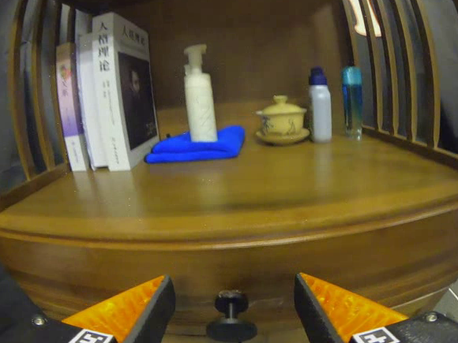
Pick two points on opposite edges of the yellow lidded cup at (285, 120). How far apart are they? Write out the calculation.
Physical size ~ 7.0 cm
Endpoints: (260, 120), (304, 120)
Size in pixels = 304 - 260 = 44 px
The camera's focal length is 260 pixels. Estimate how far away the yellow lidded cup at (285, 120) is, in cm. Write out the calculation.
Depth = focal length * physical size / size in pixels = 260 * 7.0 / 44 = 41.4 cm
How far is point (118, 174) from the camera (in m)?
0.33
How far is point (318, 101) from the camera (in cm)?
37.5
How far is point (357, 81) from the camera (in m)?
0.38
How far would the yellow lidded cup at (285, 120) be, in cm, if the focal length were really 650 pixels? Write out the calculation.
Depth = focal length * physical size / size in pixels = 650 * 7.0 / 44 = 103.4 cm
